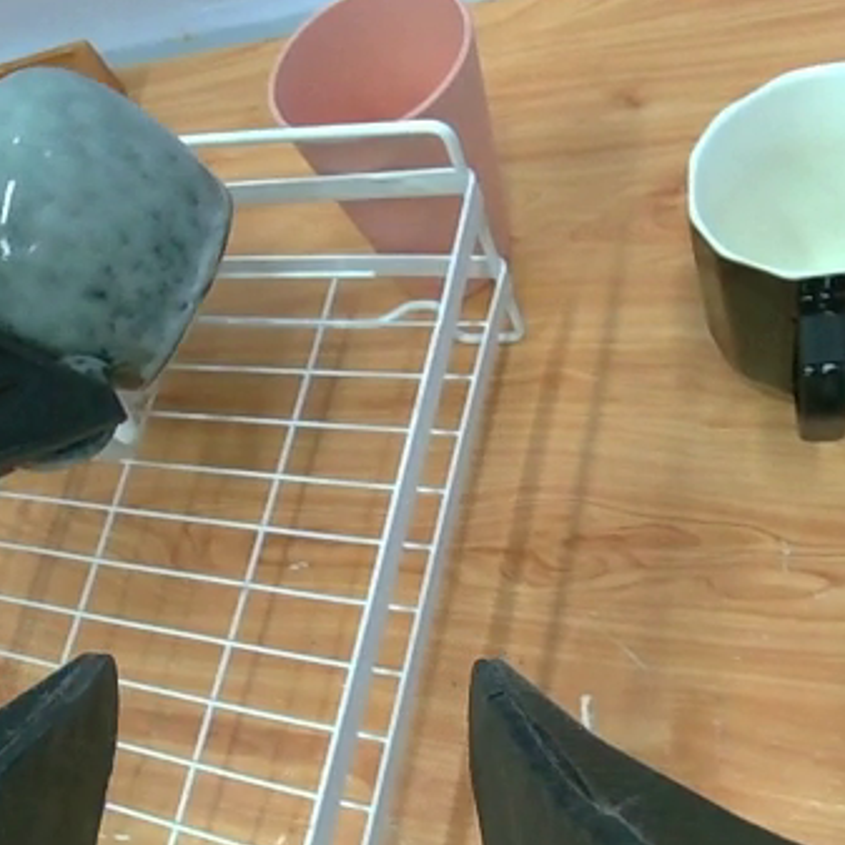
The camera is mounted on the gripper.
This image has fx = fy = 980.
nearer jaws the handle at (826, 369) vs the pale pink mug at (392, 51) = handle
